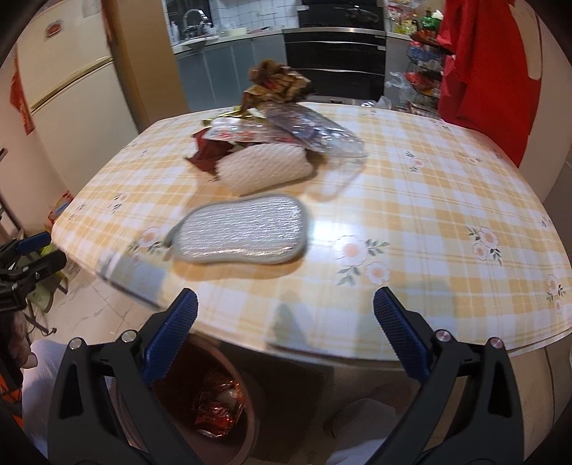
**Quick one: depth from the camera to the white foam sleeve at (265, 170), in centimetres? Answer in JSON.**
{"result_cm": 27.4}

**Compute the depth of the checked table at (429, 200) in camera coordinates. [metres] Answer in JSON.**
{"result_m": 0.261}

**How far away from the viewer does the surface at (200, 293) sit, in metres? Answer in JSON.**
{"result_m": 0.210}

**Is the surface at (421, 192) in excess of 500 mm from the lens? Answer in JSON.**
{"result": false}

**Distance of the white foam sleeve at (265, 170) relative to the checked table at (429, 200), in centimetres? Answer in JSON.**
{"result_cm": 23.1}

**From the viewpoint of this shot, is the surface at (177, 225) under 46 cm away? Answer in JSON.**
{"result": true}

